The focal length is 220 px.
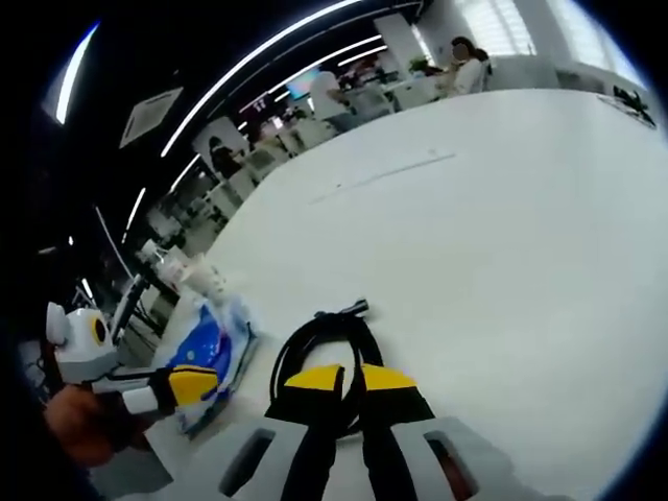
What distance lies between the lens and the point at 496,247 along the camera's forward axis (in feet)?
0.571

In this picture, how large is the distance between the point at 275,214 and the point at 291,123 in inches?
139.44

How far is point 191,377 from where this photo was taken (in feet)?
0.454

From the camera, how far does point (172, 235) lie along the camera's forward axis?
380.6 cm

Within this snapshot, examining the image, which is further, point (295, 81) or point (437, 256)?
point (295, 81)

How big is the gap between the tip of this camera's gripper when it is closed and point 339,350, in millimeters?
67

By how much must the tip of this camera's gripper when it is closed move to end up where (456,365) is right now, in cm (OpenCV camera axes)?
(6.9, 2.0, 0.2)

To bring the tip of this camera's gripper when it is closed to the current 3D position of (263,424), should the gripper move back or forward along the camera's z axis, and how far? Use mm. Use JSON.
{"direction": "back", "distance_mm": 77}

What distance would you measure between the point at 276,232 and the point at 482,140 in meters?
0.455

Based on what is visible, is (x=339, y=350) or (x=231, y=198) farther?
(x=231, y=198)

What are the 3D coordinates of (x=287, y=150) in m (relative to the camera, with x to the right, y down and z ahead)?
(-0.820, -1.601, 2.884)

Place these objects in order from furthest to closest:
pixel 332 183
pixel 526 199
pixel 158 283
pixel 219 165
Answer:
pixel 219 165 > pixel 158 283 > pixel 332 183 > pixel 526 199

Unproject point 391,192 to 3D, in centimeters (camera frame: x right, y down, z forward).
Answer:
(7.5, -10.5, 32.7)

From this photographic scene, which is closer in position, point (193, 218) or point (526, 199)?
point (526, 199)

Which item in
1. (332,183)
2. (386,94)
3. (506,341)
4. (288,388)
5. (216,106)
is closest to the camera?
(288,388)

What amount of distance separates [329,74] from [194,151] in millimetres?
3523

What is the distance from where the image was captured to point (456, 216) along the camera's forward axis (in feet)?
0.745

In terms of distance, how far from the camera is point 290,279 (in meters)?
0.300

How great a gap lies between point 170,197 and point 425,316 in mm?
5521

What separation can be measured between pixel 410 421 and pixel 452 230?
20.7 centimetres

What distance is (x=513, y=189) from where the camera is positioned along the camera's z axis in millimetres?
206

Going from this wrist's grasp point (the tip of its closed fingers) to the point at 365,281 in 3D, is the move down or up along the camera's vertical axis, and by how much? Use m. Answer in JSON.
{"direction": "up", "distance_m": 0.033}

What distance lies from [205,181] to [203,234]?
1215 millimetres

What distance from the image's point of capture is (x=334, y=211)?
37.1 centimetres

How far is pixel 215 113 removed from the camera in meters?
3.300

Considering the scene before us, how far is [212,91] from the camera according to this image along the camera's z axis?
2602mm

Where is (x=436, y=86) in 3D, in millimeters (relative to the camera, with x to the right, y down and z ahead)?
(1226, -2294, 2043)
